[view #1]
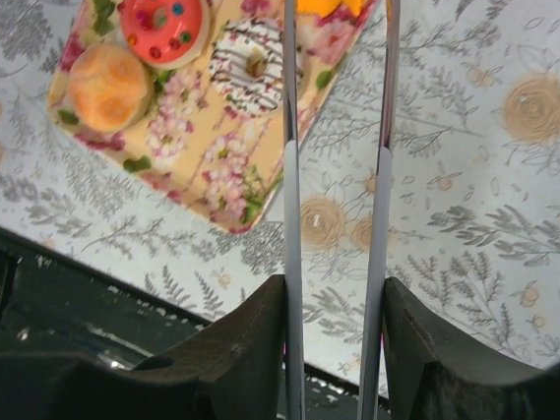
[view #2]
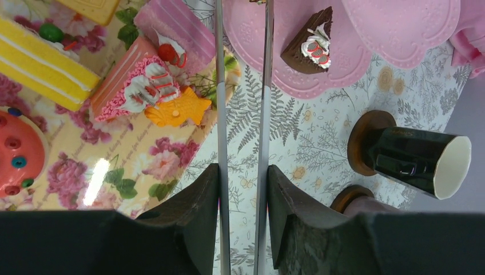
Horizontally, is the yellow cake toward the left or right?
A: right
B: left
B
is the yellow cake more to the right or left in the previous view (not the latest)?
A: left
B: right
A
